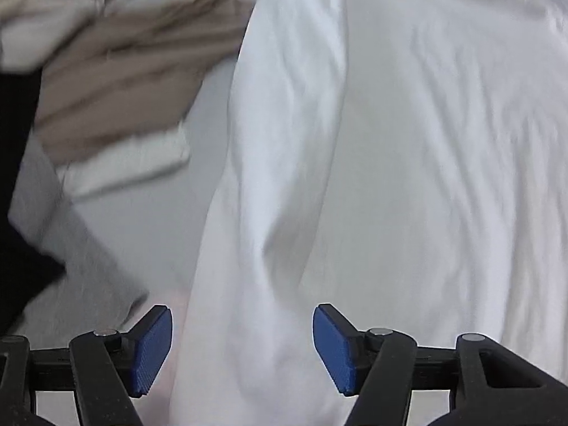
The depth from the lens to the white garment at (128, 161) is 0.29 metres.
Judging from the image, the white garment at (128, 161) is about 0.10 metres long.
